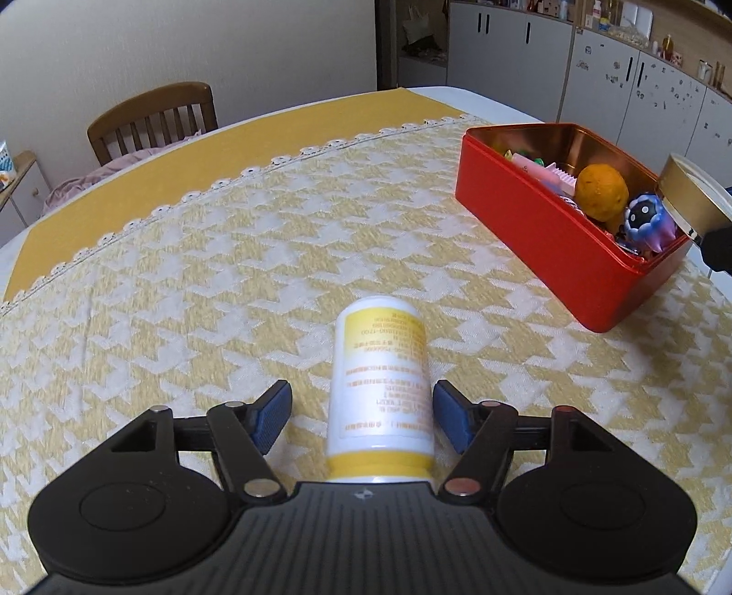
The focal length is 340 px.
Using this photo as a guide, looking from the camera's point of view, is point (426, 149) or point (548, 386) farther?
point (426, 149)

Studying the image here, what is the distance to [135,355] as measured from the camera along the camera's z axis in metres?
0.193

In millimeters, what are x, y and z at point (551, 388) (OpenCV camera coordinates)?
(108, 48, 171)

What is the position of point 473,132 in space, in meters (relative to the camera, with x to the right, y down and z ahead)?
(0.092, -0.144, 0.250)

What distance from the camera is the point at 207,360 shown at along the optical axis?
0.626 ft

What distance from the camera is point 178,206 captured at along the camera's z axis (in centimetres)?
30.2

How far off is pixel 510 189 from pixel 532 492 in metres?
0.215

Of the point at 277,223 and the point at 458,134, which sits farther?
the point at 458,134

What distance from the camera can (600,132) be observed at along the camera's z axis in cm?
140.9

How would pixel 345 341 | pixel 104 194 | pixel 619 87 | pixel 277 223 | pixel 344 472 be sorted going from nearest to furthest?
1. pixel 344 472
2. pixel 345 341
3. pixel 277 223
4. pixel 104 194
5. pixel 619 87

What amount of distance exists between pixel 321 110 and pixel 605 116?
181.5 cm

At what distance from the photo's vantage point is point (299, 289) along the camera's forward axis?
0.737ft

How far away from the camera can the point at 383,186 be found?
11.90 inches

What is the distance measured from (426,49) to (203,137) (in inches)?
111.78

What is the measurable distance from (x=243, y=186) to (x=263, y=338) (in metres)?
0.189

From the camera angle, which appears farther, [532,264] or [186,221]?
[186,221]

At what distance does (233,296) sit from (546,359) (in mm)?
206

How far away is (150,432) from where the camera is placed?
81 mm

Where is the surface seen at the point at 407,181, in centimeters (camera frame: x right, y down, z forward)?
(4.2, -11.6, 30.7)

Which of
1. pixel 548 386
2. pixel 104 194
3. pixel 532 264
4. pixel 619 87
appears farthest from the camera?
pixel 619 87

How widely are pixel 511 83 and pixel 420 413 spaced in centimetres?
239.5

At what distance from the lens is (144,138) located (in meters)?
0.830

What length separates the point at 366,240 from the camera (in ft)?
0.832
